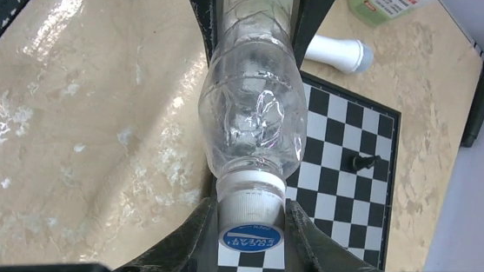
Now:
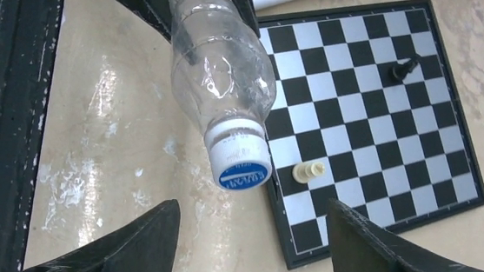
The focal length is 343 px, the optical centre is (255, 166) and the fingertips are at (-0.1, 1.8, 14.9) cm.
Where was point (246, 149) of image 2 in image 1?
[270, 210]
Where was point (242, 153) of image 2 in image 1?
[266, 214]
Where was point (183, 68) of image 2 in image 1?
[226, 93]
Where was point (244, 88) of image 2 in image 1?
[285, 143]
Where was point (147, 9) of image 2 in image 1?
[207, 8]
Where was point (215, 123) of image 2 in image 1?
[242, 168]
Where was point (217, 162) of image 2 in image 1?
[234, 213]
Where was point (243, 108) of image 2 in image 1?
[277, 163]
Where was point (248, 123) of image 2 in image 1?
[278, 183]
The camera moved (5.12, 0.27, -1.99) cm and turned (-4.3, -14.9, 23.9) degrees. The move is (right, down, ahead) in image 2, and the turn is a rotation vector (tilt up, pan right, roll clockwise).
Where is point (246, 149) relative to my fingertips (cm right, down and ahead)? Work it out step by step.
In image 1: (270, 210)
Lens distortion: small
Corrected for the turn = (270, 210) rotated by (4.3, 14.9, -23.9) degrees = (372, 157)
Disparity in x = 372 - 246 = 126 px
Pixels from centre = 372 - 255 = 117 px
Depth = (focal length × move right - pixels from centre × move ahead) / disparity = (343 × 5.12 - 117 × (-1.99)) / 126 = (1756.16 - (-232.83)) / 126 = 1988.99 / 126 = 15.8 cm
Right of the camera = (x - centre x) × depth / focal length = (246 - 255) × 15.8 / 343 = -0.4 cm
Down from the camera = (y - centre y) × depth / focal length = (149 - 166) × 15.8 / 343 = -0.8 cm
From the fingertips = (right, down, depth) - fingertips = (-0.4, -0.8, 15.8) - (-0.1, 1.8, 14.9) = (-0.3, -2.6, 0.9) cm
Between the fingers? no
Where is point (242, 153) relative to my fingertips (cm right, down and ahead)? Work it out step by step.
In image 1: (266, 214)
Lens distortion: small
Corrected for the turn = (266, 214) rotated by (4.3, 14.9, -23.9) degrees = (369, 162)
Disparity in x = 369 - 242 = 127 px
Pixels from centre = 369 - 255 = 114 px
Depth = (focal length × move right - pixels from centre × move ahead) / disparity = (343 × 5.12 - 114 × (-1.99)) / 127 = (1756.16 - (-226.86)) / 127 = 1983.02 / 127 = 15.6 cm
Right of the camera = (x - centre x) × depth / focal length = (242 - 255) × 15.6 / 343 = -0.6 cm
Down from the camera = (y - centre y) × depth / focal length = (153 - 166) × 15.6 / 343 = -0.6 cm
From the fingertips = (right, down, depth) - fingertips = (-0.6, -0.6, 15.6) - (-0.1, 1.8, 14.9) = (-0.5, -2.4, 0.7) cm
Between the fingers? no
